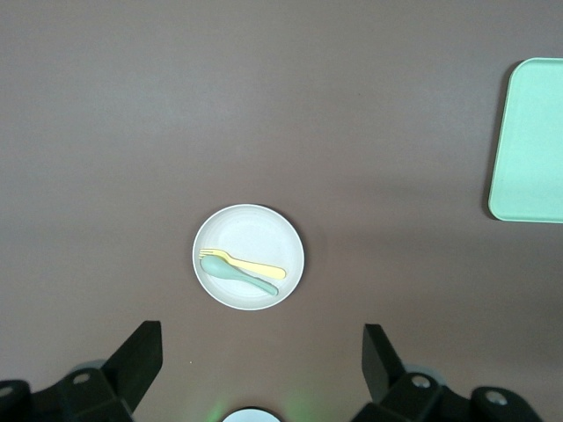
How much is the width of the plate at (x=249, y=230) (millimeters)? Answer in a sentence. The breadth of the plate at (x=249, y=230) is about 202mm.
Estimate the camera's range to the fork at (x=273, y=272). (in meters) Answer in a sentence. The fork at (x=273, y=272) sits 0.631m from the camera.
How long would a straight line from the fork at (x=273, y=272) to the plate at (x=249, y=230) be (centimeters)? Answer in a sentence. The direct distance between the fork at (x=273, y=272) and the plate at (x=249, y=230) works out to 8.9cm.
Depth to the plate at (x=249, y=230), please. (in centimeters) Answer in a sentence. Seen from the camera, the plate at (x=249, y=230) lies at a depth of 62.0cm.
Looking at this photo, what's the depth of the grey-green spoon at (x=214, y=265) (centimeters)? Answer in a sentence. From the lens, the grey-green spoon at (x=214, y=265) is about 61.5cm away.
